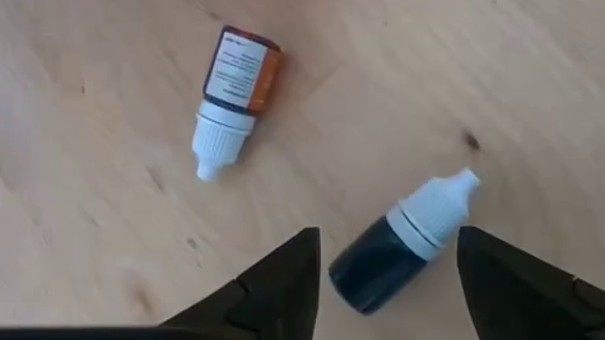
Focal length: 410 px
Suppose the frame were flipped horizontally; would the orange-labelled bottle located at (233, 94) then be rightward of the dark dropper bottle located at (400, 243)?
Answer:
yes
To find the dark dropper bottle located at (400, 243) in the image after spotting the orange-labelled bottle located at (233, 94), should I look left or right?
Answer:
right
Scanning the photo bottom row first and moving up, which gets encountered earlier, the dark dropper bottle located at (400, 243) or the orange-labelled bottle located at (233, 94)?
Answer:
the dark dropper bottle
